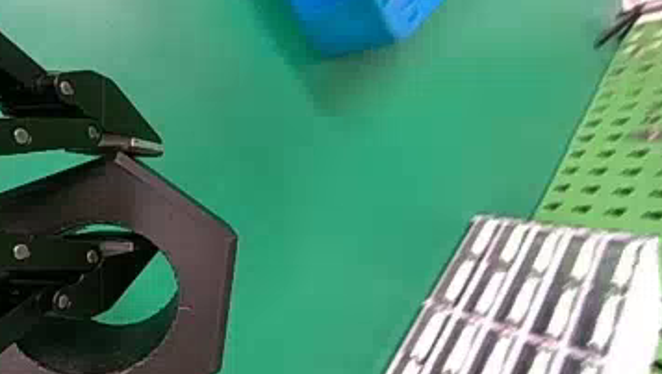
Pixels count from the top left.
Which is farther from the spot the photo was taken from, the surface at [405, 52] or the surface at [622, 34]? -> the surface at [622, 34]
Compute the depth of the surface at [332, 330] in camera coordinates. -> 441 millimetres
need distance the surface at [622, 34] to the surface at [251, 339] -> 1148 millimetres
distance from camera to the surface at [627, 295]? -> 417 millimetres
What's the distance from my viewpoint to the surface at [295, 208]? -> 396 millimetres
